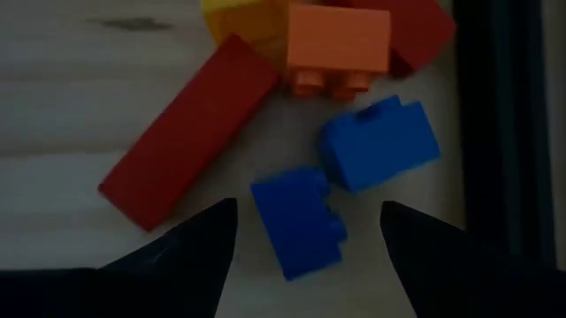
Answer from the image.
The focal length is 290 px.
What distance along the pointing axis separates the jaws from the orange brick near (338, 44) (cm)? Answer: about 0.7 centimeters
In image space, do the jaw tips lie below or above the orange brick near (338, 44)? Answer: below
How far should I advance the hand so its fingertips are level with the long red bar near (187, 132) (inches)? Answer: about 0.4 inches
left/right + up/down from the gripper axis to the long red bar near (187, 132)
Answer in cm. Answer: left 4.8 centimeters; up 2.8 centimeters
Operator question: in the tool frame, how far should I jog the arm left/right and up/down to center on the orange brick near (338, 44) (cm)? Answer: right 0.7 centimeters; up 5.9 centimeters
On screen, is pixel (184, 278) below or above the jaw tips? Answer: below
